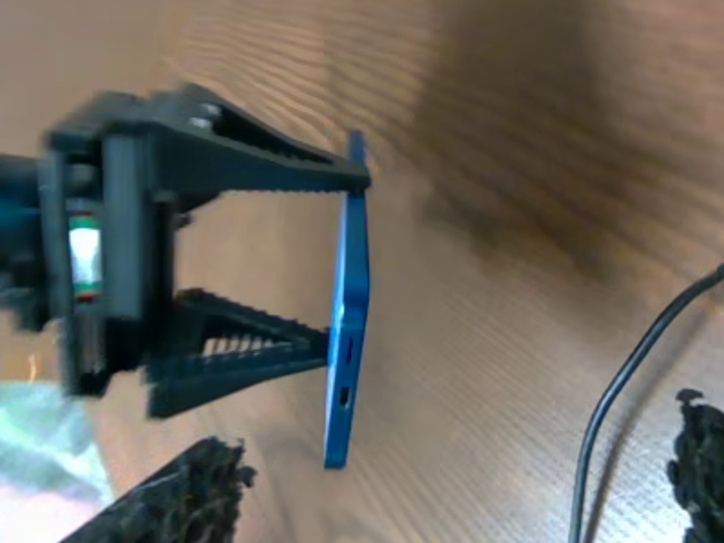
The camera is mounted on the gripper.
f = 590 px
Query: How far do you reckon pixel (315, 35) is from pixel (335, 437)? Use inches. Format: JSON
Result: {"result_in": 14.8}
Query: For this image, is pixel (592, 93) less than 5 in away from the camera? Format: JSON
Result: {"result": false}
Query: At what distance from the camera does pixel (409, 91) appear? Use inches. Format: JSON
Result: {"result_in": 14.5}
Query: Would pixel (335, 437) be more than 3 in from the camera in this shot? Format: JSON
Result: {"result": true}
